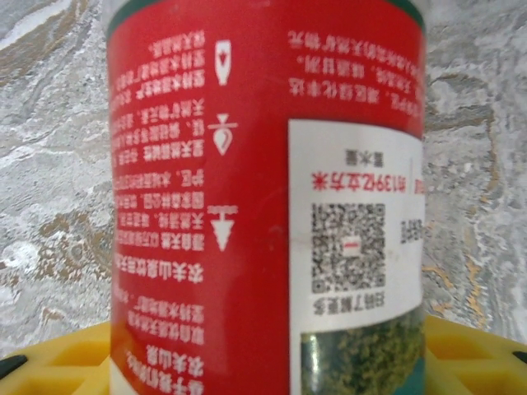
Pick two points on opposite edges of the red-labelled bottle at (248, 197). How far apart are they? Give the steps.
Real span ≈ 5.7 cm
Edges: (115, 197), (424, 197)
Span in pixels = 424 − 115 = 309 px
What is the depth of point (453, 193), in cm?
10.0
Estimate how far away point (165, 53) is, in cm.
5.0
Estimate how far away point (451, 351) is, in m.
0.07
